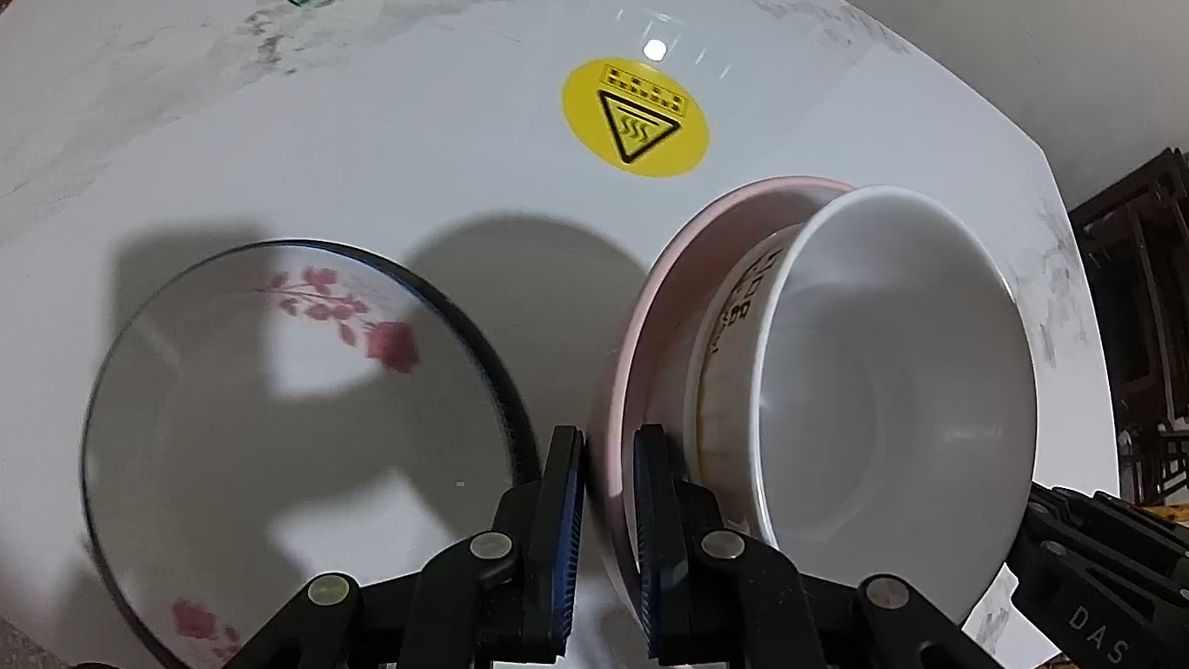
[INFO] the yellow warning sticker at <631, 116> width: 0.10 m.
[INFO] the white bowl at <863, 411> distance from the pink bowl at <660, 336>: 0.08 m.
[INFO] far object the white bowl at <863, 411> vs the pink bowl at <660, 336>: The white bowl.
